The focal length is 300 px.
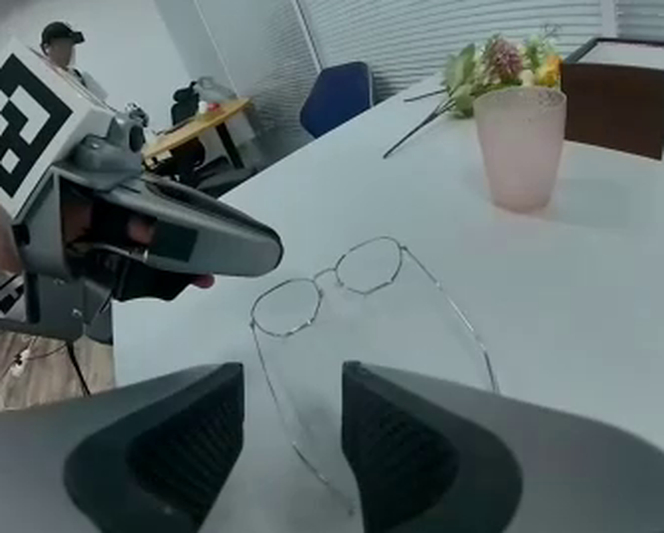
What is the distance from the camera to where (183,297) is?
31.9cm

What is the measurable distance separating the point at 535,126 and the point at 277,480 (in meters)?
0.293

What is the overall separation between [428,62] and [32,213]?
1.048 metres

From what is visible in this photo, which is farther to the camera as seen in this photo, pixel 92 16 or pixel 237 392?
pixel 92 16

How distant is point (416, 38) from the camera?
78.0cm

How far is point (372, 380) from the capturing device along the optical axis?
3.61 inches

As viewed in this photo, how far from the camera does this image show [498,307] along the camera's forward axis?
0.202 m

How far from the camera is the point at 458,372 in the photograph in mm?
179

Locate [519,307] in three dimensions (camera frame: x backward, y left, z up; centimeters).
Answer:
(-19.5, -12.8, -3.0)

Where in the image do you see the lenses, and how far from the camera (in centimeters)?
(372, 267), 26.9 centimeters

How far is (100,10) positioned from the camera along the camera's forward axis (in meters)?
1.822

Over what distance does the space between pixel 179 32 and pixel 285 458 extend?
3.231 meters

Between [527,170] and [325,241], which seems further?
[325,241]

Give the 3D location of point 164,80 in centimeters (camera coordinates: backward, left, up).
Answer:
(-248.1, 174.2, 192.6)

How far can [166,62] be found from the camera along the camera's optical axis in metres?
2.399

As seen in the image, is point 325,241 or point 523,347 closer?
point 523,347

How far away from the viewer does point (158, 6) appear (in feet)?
6.659

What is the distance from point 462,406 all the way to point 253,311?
0.744ft
